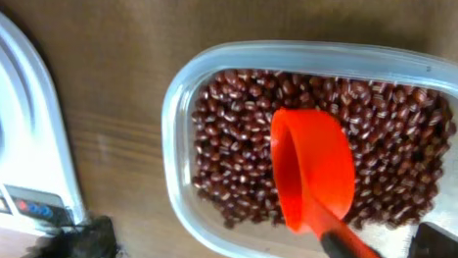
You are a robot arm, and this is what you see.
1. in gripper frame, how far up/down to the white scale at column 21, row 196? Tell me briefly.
Move 118 mm down.
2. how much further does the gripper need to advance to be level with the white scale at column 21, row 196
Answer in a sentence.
To be level with the white scale, the gripper must still advance 166 mm.
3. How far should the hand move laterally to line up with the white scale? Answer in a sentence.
To be in line with the white scale, the fingertips should slide 233 mm to the left.
